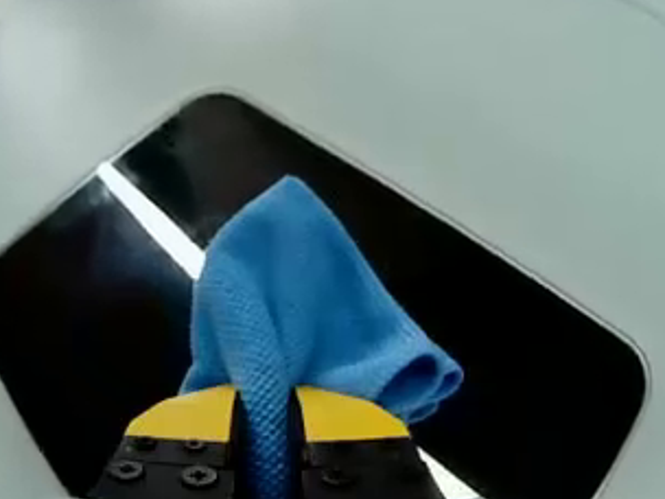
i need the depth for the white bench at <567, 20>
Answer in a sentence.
It's about 9 in away.
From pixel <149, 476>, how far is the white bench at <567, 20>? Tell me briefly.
12 in
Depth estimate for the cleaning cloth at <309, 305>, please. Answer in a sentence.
It's about 5 in away.
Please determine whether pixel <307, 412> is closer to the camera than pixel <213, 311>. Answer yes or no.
yes
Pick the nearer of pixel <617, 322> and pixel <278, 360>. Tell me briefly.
Going with pixel <278, 360>.
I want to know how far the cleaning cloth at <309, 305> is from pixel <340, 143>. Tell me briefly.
About 4 in apart.
